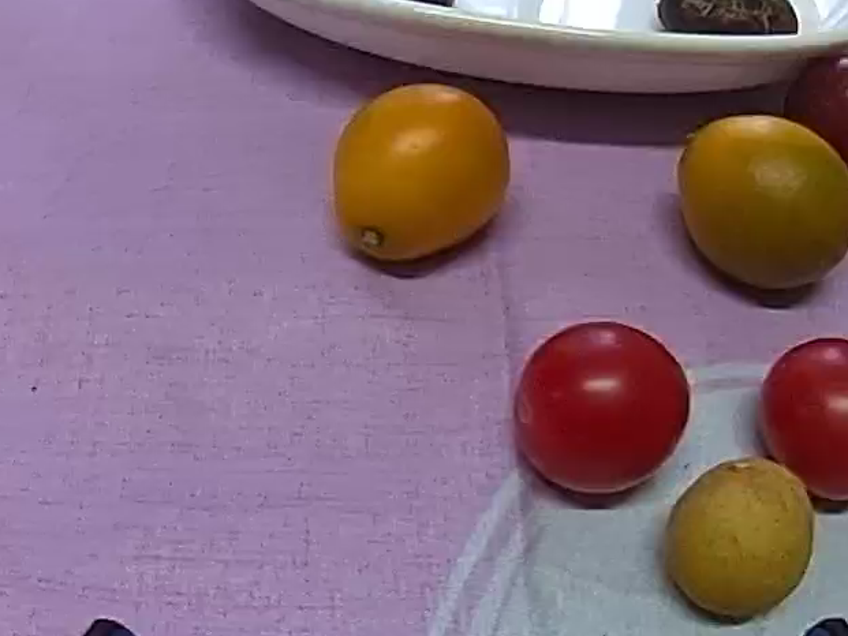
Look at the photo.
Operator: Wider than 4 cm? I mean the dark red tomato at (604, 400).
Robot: No.
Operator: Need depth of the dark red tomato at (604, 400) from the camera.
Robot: Around 13.6 cm.
